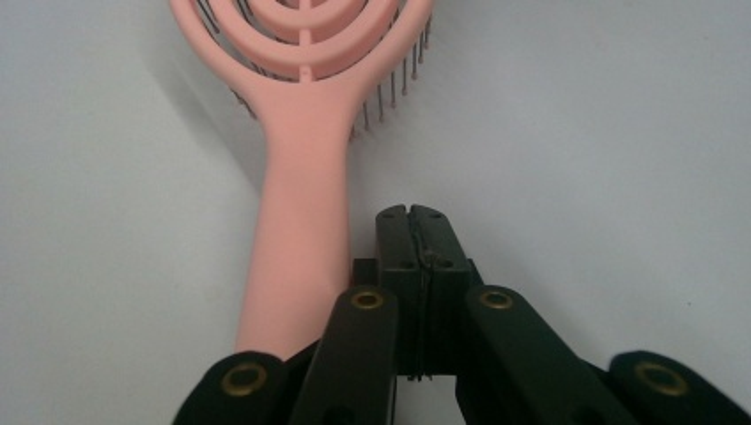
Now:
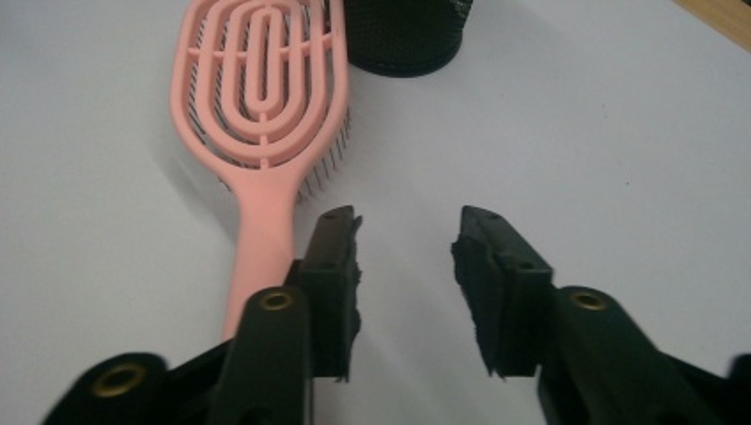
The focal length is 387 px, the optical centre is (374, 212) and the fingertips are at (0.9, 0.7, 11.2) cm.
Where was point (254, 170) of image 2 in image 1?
[289, 84]
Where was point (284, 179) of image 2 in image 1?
[335, 101]
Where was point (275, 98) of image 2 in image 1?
out of view
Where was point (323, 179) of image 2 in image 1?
[387, 106]
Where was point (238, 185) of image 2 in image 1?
[265, 108]
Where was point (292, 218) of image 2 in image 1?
[345, 161]
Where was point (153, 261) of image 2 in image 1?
[146, 211]
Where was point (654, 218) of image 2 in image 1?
out of view
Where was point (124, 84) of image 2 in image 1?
out of view
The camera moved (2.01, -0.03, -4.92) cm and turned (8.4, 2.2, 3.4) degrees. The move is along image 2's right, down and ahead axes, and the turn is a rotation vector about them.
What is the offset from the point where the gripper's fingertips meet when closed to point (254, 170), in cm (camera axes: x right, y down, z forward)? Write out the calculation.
Same point in image 1: (289, 84)
Lens distortion: small
Corrected for the turn = (289, 84) rotated by (-8.4, -2.2, -3.4) degrees = (271, 149)
Parallax in y = 149 - 170 = -21 px
Pixels from centre = 149 - 212 = -63 px
Depth = (focal length · move down - pixels from centre · move ahead) / parallax = (387 · (-0.03) - (-63) · (-4.92)) / (-21) = (-11.61 - 309.96) / (-21) = -321.57 / (-21) = 15.3 cm
Right of the camera = (x - centre x) · depth / focal length = (254 - 374) · 15.3 / 387 = -4.7 cm
Down from the camera = (y - centre y) · depth / focal length = (170 - 212) · 15.3 / 387 = -1.7 cm
From the fingertips = (right, down, depth) - fingertips = (-4.7, -1.7, 15.3) - (0.9, 0.7, 11.2) = (-5.6, -2.4, 4.1) cm
Between the fingers? no
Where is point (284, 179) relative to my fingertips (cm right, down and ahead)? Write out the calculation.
Same point in image 1: (335, 101)
Lens distortion: small
Corrected for the turn = (335, 101) rotated by (-8.4, -2.2, -3.4) degrees = (317, 163)
Parallax in x = 317 - 284 = 33 px
Pixels from centre = 317 - 374 = -57 px
Depth = (focal length · move right - pixels from centre · move ahead) / parallax = (387 · 2.01 - (-57) · (-4.92)) / 33 = (777.87 - 280.44) / 33 = 497.43 / 33 = 15.1 cm
Right of the camera = (x - centre x) · depth / focal length = (284 - 374) · 15.1 / 387 = -3.5 cm
Down from the camera = (y - centre y) · depth / focal length = (179 - 212) · 15.1 / 387 = -1.3 cm
From the fingertips = (right, down, depth) - fingertips = (-3.5, -1.3, 15.1) - (0.9, 0.7, 11.2) = (-4.4, -2.0, 3.9) cm
Between the fingers? no
